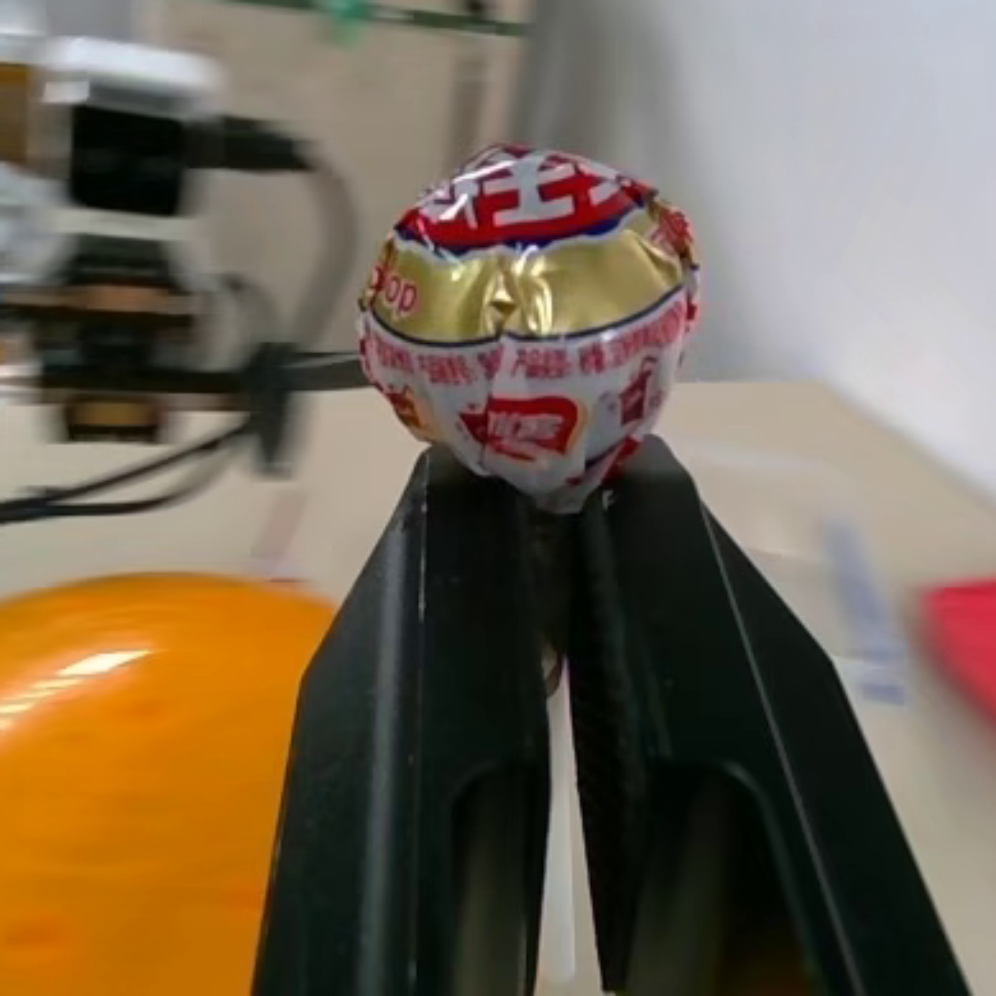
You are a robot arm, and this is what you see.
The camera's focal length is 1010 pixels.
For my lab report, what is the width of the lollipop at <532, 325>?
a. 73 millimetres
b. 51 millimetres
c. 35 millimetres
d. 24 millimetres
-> d
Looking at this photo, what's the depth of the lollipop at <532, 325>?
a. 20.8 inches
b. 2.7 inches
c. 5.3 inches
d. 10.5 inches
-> b
